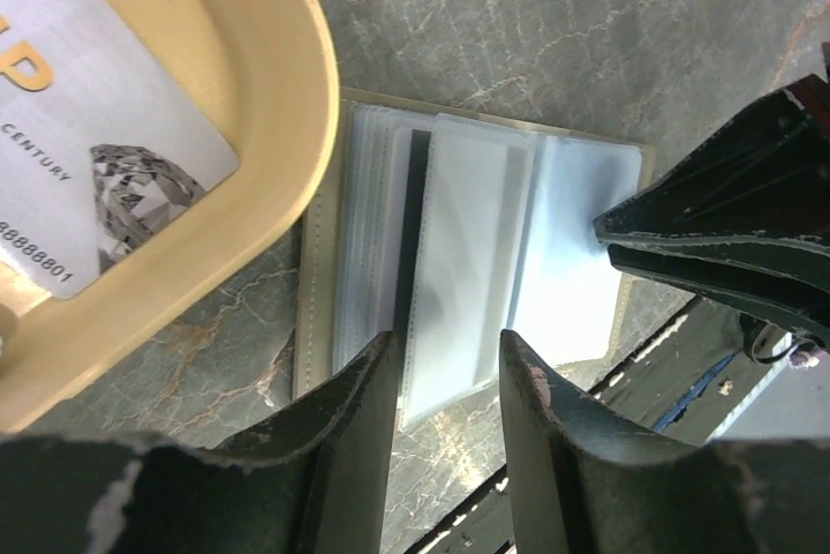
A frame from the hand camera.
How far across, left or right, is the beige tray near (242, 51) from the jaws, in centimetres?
4.8 cm to the left, more or less.
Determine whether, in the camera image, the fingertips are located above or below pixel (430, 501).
The fingertips appear above pixel (430, 501) in the camera image.
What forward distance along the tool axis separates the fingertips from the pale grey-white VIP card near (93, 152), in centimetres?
Roughly 1.3 cm.
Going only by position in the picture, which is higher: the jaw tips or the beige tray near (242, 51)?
The beige tray near (242, 51) is higher in the picture.
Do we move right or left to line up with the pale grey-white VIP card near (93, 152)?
I'd say left.
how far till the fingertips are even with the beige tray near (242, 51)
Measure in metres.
I'd say 0.038 m.
